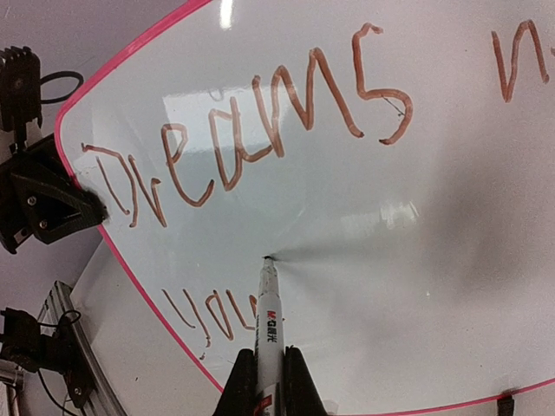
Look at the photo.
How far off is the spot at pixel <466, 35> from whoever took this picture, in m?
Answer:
0.079
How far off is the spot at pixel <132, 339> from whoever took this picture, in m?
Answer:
0.394
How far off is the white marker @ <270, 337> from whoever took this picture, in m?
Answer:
0.096
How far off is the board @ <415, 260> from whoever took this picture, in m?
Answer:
0.127
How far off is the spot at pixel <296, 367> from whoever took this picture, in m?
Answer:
0.078
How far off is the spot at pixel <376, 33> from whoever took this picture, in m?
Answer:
0.089
